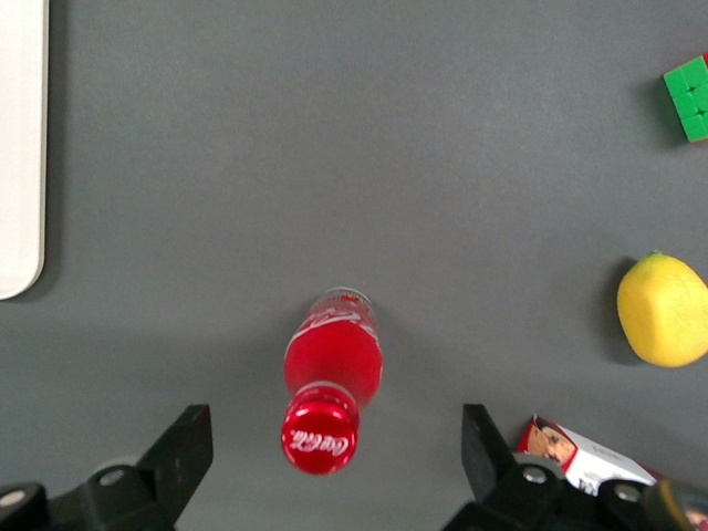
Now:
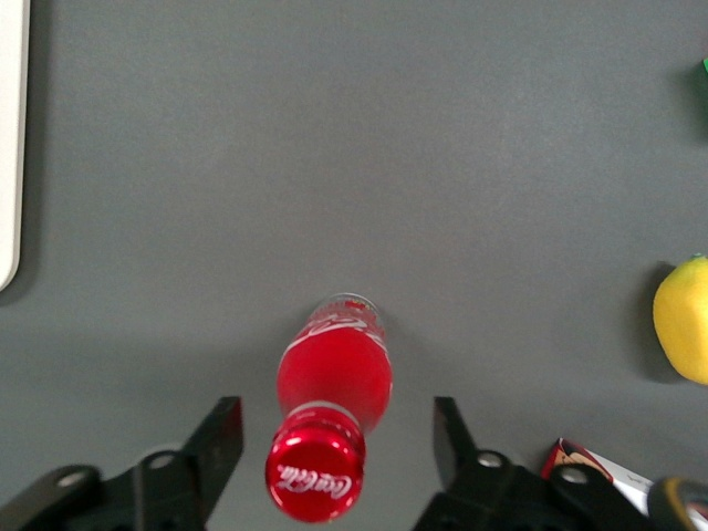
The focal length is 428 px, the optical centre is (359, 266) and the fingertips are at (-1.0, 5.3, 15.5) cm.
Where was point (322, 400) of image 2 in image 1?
[324, 380]
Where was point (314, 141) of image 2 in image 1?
[312, 149]
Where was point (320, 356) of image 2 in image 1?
[321, 345]
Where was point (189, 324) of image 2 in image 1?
[199, 317]
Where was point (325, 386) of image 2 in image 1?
[326, 370]
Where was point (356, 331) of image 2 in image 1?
[351, 323]
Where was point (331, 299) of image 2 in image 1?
[328, 293]
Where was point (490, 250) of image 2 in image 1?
[471, 247]
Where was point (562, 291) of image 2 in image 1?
[536, 284]
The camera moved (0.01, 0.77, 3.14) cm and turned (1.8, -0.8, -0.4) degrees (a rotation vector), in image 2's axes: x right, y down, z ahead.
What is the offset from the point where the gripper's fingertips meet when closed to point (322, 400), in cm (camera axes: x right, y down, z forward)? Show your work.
Match in image 1: (324, 380)
Lens distortion: small
With the camera's turn undone = (324, 380) rotated by (-1.8, 0.8, 0.4) degrees = (329, 394)
Shift in x = 329 - 322 = 7 px, too small to triangulate
Estimated depth ≈ 14.6 cm
Right of the camera = (x - centre x) × depth / focal length = (322 - 359) × 14.6 / 428 = -1.3 cm
Down from the camera = (y - centre y) × depth / focal length = (400 - 266) × 14.6 / 428 = 4.6 cm
From the fingertips = (right, down, depth) - fingertips = (-1.3, 4.6, 14.6) - (-1.0, 5.3, 15.5) = (-0.3, -0.7, -0.9) cm
Between the fingers? yes
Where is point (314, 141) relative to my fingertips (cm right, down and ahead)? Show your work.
Match in image 1: (312, 149)
Lens distortion: small
With the camera's turn undone = (312, 149) rotated by (-1.8, 0.8, 0.4) degrees = (319, 163)
Shift in y = 163 - 141 = 22 px
Pixels from centre = 163 - 266 = -103 px
Depth = (focal length × move down - pixels from centre × move ahead) / shift = (428 × 0.77 - (-103) × 3.14) / 22 = (329.56 - (-323.42)) / 22 = 652.98 / 22 = 29.7 cm
Right of the camera = (x - centre x) × depth / focal length = (314 - 359) × 29.7 / 428 = -3.1 cm
Down from the camera = (y - centre y) × depth / focal length = (141 - 266) × 29.7 / 428 = -8.7 cm
From the fingertips = (right, down, depth) - fingertips = (-3.1, -8.7, 29.7) - (-1.0, 5.3, 15.5) = (-2.1, -14.0, 14.2) cm
Between the fingers? no
